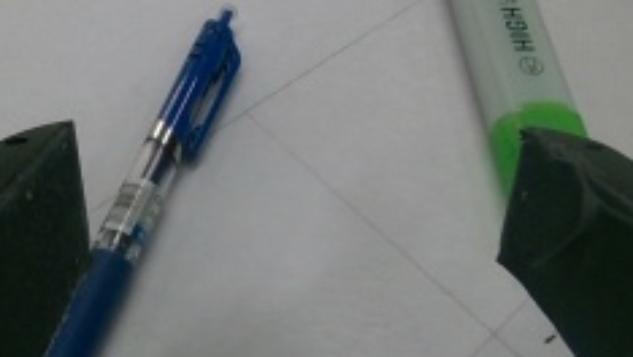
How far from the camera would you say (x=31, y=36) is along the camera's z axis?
0.613ft

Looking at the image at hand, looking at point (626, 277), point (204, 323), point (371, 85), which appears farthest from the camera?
point (371, 85)

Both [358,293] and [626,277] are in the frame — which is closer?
[626,277]

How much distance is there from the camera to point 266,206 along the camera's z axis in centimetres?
15.6

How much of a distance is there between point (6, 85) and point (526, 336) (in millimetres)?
163

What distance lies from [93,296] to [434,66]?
0.410 ft

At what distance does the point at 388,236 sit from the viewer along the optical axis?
154 millimetres

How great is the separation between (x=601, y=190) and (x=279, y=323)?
0.079 m

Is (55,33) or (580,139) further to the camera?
(55,33)

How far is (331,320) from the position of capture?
0.456ft

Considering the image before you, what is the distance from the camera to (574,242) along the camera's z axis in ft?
0.290

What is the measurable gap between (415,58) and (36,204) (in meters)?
0.139

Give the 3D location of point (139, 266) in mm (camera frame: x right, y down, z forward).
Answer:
(-45, 22, 143)

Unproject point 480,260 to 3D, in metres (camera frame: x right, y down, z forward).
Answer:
(0.041, 0.021, 0.152)

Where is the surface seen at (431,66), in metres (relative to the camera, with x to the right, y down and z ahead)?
(0.036, -0.035, 0.192)

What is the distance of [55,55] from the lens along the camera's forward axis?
7.20 inches

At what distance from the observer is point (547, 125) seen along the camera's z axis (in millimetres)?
164

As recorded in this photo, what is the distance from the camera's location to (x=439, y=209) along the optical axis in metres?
0.160

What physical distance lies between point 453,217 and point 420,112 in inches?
1.46

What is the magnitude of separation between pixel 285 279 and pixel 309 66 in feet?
0.244

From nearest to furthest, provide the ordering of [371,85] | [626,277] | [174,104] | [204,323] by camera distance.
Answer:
[626,277] → [204,323] → [174,104] → [371,85]

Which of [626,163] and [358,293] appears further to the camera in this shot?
[358,293]

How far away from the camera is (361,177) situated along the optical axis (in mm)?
164
